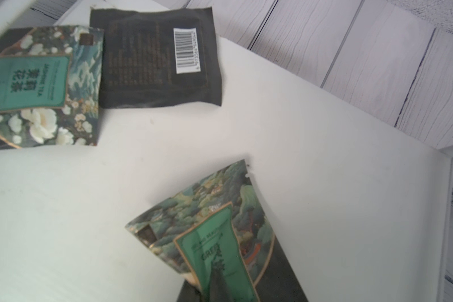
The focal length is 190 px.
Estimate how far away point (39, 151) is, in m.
0.11
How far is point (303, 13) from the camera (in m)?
0.36
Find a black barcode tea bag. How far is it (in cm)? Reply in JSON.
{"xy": [160, 59], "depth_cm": 13.2}
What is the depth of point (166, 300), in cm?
9.8
